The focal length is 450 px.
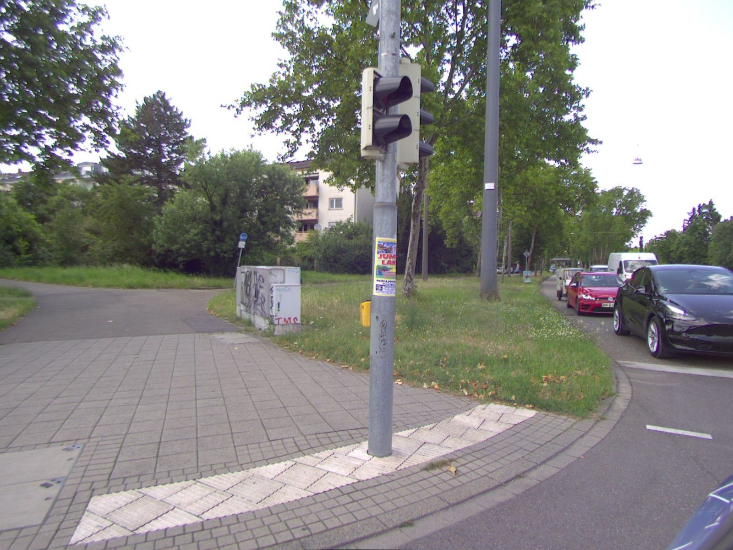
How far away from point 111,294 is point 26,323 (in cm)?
808

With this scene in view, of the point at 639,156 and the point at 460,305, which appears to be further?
the point at 639,156

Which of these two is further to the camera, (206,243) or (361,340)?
(206,243)

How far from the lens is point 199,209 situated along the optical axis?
91.2 ft

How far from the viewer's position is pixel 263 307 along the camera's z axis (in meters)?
10.2

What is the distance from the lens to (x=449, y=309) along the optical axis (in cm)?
1384

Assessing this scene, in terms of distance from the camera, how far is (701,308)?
24.7 ft

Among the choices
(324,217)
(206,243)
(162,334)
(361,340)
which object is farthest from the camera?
(324,217)

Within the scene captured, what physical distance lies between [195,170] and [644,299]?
2371 centimetres

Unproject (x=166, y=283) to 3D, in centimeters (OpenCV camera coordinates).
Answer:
(-1045, 42, 2353)

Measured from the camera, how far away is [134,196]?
108 ft

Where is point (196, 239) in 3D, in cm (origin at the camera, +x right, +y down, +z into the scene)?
(-1041, -207, 2765)

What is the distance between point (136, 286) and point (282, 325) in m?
16.0

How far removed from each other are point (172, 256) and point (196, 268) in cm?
302

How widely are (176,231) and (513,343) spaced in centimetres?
2615

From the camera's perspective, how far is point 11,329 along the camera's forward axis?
33.3 ft

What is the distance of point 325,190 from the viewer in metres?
54.3

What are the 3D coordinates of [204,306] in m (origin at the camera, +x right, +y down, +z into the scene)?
(-5.63, 1.04, 15.68)

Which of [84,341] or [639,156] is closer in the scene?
[84,341]

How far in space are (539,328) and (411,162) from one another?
692cm

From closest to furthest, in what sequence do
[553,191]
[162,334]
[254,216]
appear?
[162,334], [254,216], [553,191]

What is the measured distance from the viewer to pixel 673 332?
755 cm

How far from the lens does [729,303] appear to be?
723 centimetres
